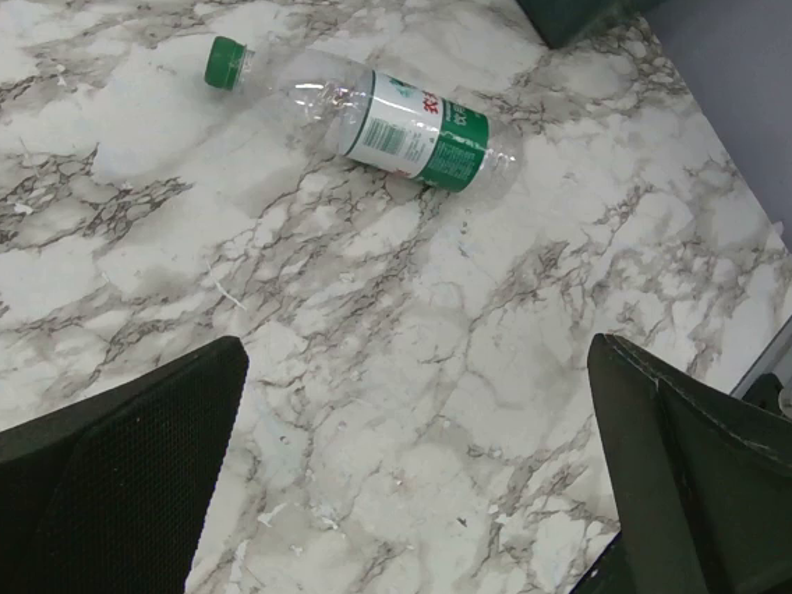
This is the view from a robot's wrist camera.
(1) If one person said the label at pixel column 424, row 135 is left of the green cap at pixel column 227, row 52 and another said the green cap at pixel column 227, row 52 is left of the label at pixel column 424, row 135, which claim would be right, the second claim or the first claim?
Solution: The second claim.
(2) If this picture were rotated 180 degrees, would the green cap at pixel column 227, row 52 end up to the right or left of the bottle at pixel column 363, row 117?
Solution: Right.
